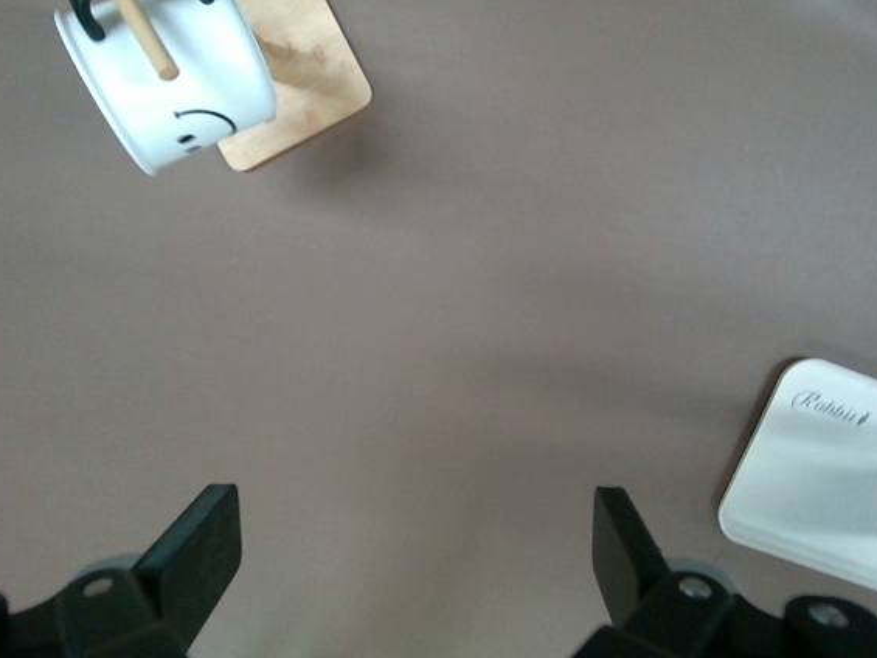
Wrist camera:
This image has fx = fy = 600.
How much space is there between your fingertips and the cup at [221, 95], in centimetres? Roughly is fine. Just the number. 26
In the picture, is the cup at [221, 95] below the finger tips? no
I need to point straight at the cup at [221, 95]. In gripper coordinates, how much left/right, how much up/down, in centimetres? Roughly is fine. left by 12 / up by 15
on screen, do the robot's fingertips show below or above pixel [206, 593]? above
